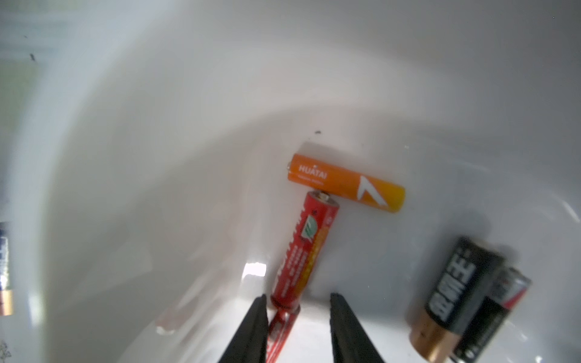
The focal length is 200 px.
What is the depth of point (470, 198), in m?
0.078
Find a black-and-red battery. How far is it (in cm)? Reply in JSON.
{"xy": [495, 314], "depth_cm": 8.2}
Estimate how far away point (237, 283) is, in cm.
10.4
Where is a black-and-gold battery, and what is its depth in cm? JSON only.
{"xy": [452, 292], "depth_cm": 8.3}
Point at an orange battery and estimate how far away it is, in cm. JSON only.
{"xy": [346, 185], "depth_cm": 8.2}
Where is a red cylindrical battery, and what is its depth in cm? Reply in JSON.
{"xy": [302, 248], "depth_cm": 8.5}
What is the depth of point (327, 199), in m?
0.083
